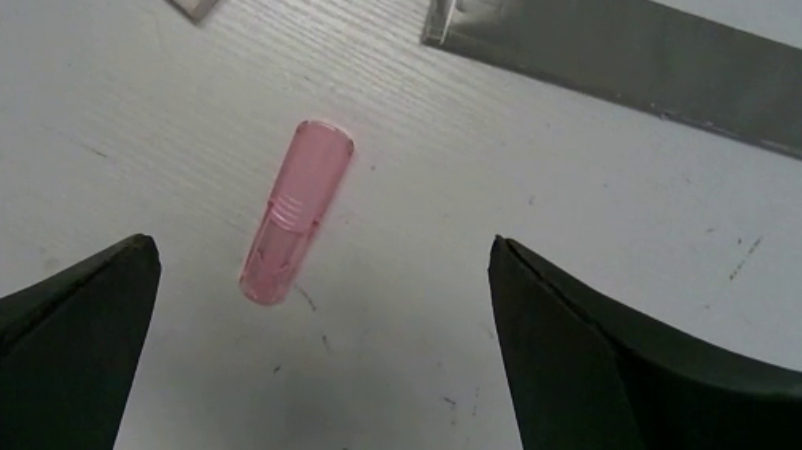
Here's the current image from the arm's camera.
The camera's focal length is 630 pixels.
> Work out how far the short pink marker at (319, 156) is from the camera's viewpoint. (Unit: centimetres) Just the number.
27.4
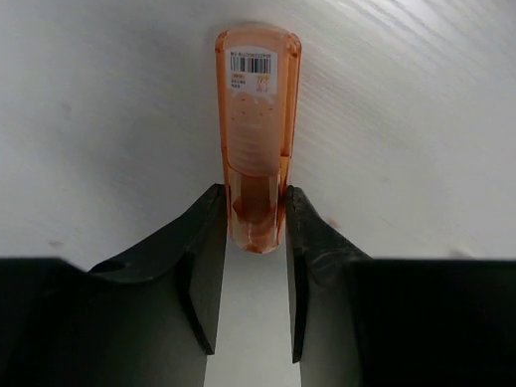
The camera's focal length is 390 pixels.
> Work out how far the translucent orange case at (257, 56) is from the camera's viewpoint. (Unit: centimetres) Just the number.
11.7
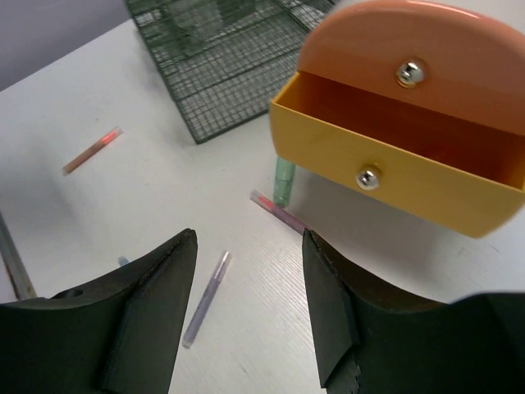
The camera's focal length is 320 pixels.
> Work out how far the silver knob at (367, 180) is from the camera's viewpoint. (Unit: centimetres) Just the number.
28.7
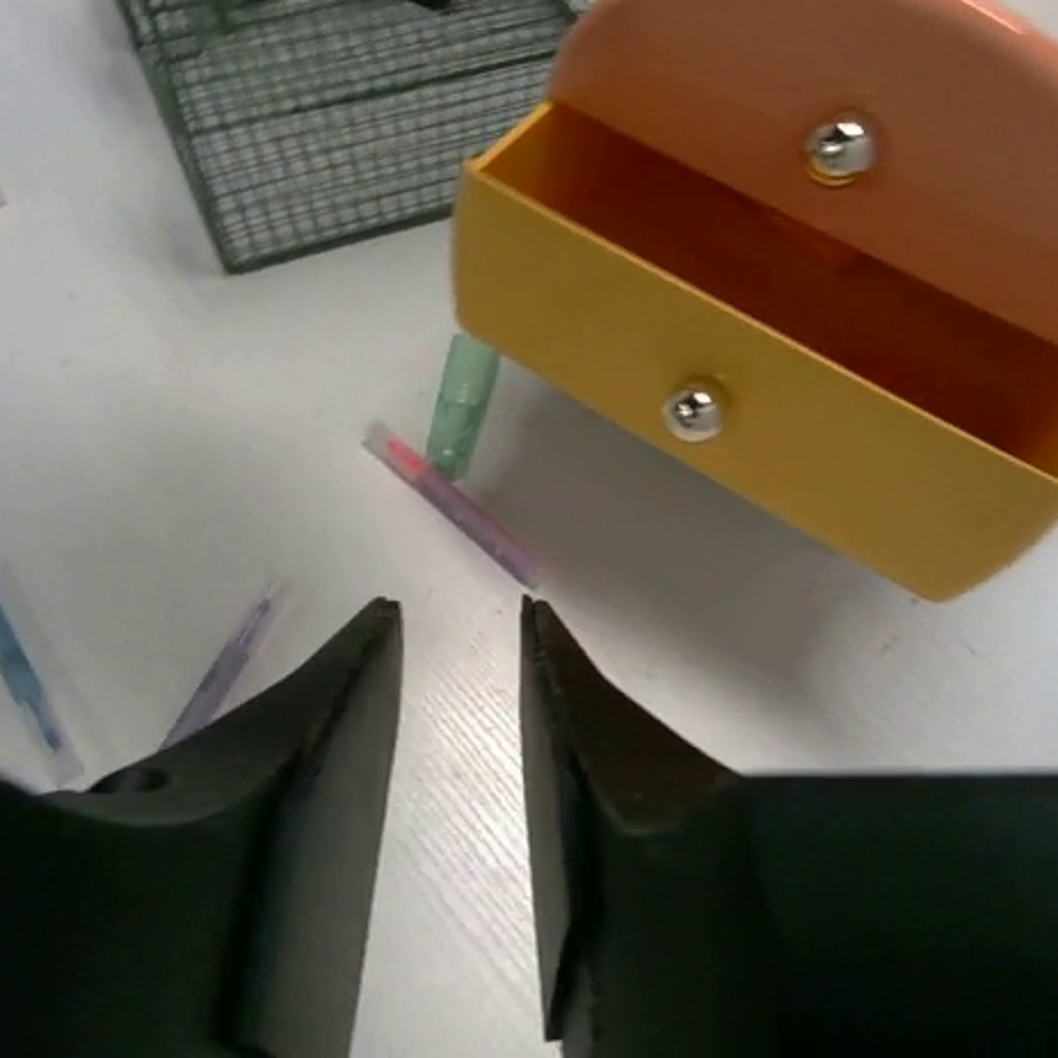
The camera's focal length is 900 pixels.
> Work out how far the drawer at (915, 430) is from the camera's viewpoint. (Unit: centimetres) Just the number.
27.0
